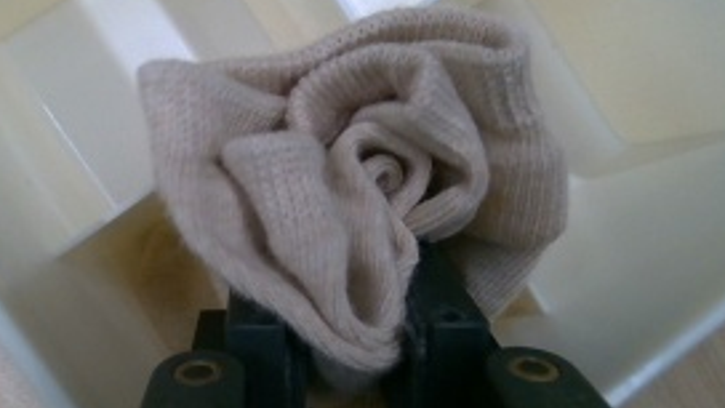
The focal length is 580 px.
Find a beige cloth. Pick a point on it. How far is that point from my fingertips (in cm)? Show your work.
Where the fingertips would meet: pixel (324, 270), depth ≈ 11.2 cm
Beige cloth: pixel (315, 110), depth ≈ 8.2 cm
Ahead = object depth − fingertip depth = 8.2 − 11.2 = -3.0 cm
Right of the fingertips ≈ -0.4 cm
Down from the fingertips ≈ -2.4 cm
Distance = √(ahead² + right² + down²) = √((-3.0)² + (-0.4)² + (-2.4)²) = 3.9 cm
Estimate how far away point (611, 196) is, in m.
0.145
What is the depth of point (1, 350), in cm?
14.0
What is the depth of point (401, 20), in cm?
8.1
